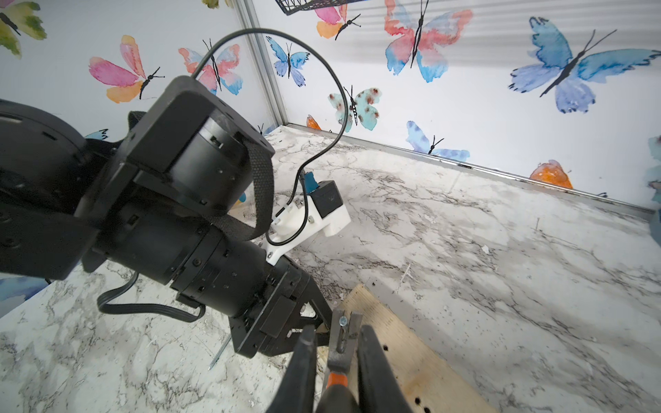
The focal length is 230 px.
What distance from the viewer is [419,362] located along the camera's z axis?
0.21m

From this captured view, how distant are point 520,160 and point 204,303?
0.51 metres

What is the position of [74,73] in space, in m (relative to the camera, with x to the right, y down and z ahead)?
(-0.457, -0.218, 0.409)

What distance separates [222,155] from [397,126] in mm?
459

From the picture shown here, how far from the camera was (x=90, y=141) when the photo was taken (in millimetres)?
140

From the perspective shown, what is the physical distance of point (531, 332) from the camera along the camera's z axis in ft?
0.80

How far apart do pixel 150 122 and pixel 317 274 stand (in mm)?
265

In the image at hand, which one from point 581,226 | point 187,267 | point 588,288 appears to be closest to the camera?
point 187,267

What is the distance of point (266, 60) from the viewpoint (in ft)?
2.06

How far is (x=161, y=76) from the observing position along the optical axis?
50.1 centimetres

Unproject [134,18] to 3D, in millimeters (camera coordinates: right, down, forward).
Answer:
(-380, -333, 443)

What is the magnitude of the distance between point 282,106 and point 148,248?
0.65 metres

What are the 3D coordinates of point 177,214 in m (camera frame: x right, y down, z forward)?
(-0.100, 0.006, 0.150)

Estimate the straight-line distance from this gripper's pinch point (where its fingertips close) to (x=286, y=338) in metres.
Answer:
0.11

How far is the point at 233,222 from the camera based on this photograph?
163mm

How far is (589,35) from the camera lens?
286 millimetres

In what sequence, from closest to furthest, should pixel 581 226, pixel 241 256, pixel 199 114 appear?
pixel 199 114 < pixel 241 256 < pixel 581 226

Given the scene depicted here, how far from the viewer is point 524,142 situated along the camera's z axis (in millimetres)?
389

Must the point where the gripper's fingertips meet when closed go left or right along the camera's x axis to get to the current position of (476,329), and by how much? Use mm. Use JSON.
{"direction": "right", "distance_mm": 158}

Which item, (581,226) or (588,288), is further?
(581,226)

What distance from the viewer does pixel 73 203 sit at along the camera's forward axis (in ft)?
0.37

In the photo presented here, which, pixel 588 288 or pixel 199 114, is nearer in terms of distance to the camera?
pixel 199 114

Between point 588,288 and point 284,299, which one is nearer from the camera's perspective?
point 284,299

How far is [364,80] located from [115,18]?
482 mm

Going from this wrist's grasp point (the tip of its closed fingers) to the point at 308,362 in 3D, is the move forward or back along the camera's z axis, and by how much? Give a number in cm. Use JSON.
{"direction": "back", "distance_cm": 2.2}

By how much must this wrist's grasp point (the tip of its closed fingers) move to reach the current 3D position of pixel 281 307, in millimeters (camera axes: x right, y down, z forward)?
(-40, 23, 82)

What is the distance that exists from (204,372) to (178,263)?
0.20 meters
